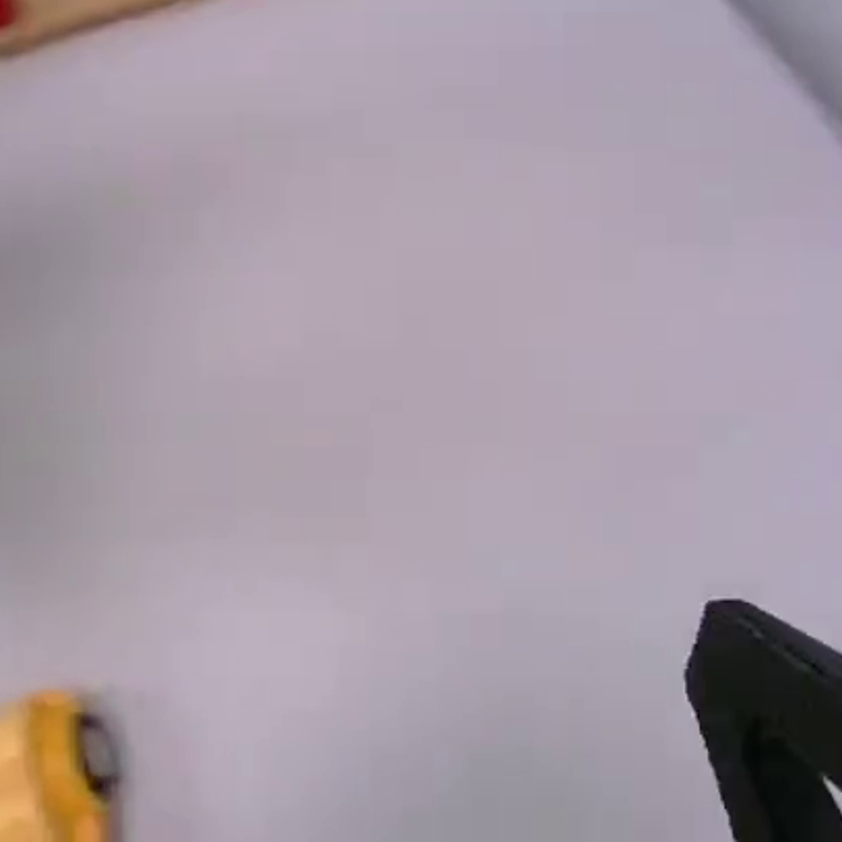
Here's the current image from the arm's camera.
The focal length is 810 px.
The gripper is lined up with the black wheel at [100, 758] once it moves 2.7 in to the left and 6.5 in down.
Right now, the yellow car is 7.7 in from the gripper tips.
Along where the gripper points, the separation between its tips and the black wheel at [100, 758] is 4.4 in.
